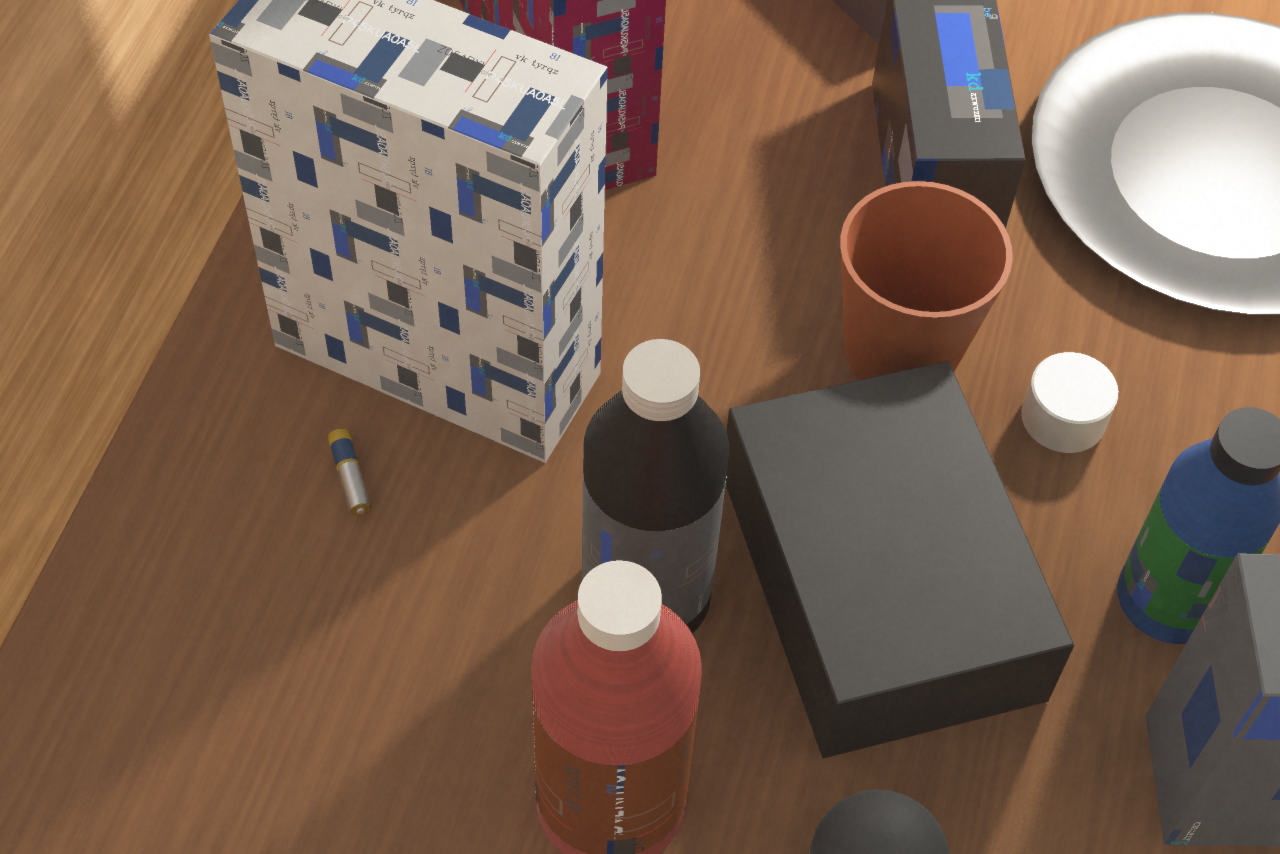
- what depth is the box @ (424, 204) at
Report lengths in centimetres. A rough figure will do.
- 84 cm
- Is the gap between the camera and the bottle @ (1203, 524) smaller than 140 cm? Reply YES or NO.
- YES
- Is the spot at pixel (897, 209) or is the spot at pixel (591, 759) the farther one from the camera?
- the spot at pixel (897, 209)
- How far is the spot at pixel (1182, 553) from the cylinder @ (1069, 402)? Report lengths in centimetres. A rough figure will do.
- 12 cm
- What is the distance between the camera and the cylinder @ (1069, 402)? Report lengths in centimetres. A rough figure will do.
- 96 cm
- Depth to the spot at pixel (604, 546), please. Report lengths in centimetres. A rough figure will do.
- 85 cm
